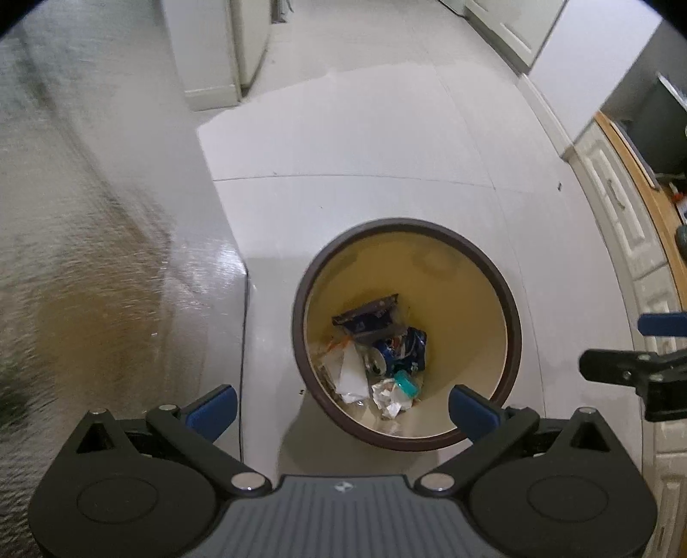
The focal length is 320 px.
Judging from the image, how far is point (x=551, y=190) from the round trash bin near (x=513, y=326), in cm? -> 72.7 cm
Point (x=500, y=335) from point (x=197, y=456), distance, in cm? -> 35.7 cm
Give me the range from the camera to the round trash bin near (x=513, y=326). Give it in cm. -> 32.7 cm
Estimate depth: point (x=357, y=327). Give it in cm. -> 52.5 cm
Is point (x=197, y=456) or is point (x=500, y=335) the farther one from the camera? -> Point (x=500, y=335)
Taking depth into account, what's the distance between point (x=173, y=320) and point (x=357, y=327), in cm? -> 34.5 cm
How far is point (x=190, y=164) from point (x=396, y=235), in cm? -> 23.8 cm
Point (x=173, y=320) — depth, in cm? -> 21.4 cm
